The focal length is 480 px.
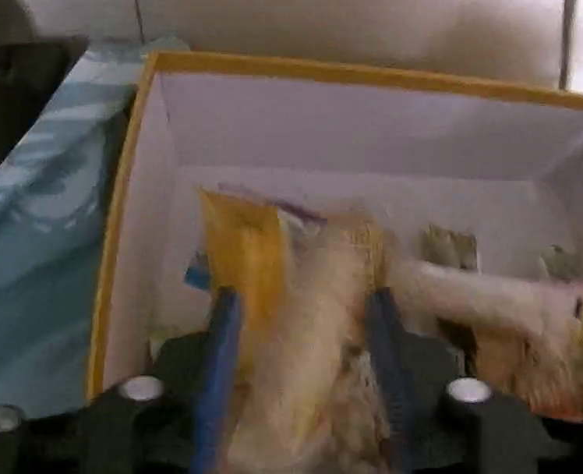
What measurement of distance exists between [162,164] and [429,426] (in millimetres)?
248

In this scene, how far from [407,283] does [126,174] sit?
0.522 feet

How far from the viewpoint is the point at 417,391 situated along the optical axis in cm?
8.3

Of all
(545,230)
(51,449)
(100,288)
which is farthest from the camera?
(545,230)

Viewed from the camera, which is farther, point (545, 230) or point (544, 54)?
point (545, 230)

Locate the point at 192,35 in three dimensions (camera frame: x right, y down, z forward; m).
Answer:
(-0.070, -0.140, 0.311)

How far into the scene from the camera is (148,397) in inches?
3.04

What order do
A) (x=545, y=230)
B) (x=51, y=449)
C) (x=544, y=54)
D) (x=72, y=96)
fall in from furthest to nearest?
1. (x=545, y=230)
2. (x=544, y=54)
3. (x=72, y=96)
4. (x=51, y=449)

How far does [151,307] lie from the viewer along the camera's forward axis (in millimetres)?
276

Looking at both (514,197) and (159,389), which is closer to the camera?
(159,389)

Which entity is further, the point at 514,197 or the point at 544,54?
the point at 514,197

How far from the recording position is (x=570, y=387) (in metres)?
0.225

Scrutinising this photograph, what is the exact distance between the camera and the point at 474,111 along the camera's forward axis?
0.270m

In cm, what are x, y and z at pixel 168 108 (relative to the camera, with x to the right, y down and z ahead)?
(-7.6, -7.7, 27.9)

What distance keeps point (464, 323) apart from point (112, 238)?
18.3 centimetres

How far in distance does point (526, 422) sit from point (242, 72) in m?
0.230

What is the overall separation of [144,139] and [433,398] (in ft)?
0.669

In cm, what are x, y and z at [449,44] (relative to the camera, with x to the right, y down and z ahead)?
(11.4, -13.6, 31.2)

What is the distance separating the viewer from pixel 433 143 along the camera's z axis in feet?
0.992

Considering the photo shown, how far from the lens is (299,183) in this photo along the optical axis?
1.113ft

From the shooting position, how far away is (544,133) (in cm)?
28.4

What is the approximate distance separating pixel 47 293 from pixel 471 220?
0.305 meters

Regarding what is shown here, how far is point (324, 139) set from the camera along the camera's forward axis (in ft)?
0.987
